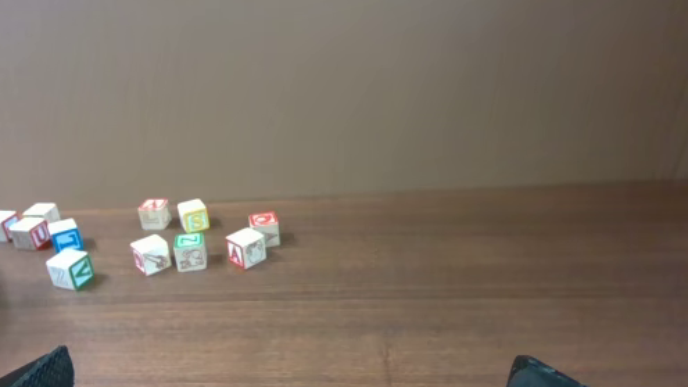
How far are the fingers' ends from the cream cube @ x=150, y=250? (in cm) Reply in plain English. The distance separating the cream cube @ x=150, y=250 from the fingertips is 39.9 cm.
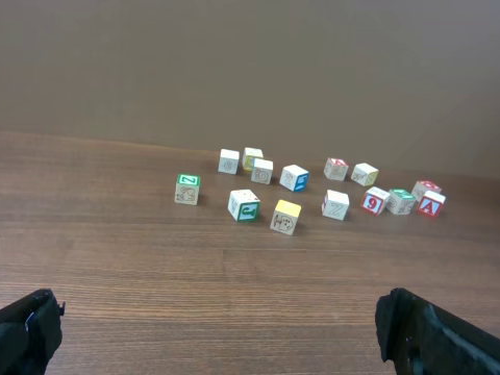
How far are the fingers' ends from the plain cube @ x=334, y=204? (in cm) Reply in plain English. The distance separating the plain cube @ x=334, y=204 from the fingertips is 41.1 cm.
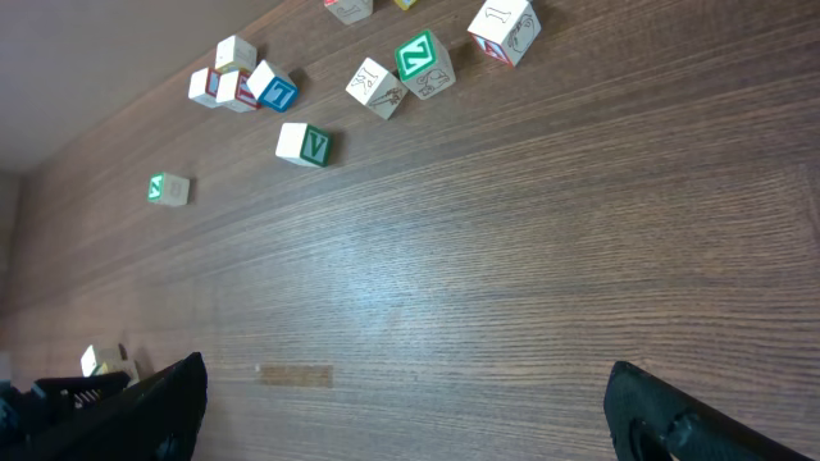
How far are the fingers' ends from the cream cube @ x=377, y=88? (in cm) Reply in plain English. The distance separating the cream cube @ x=377, y=88 from the fingertips is 25.1 cm.
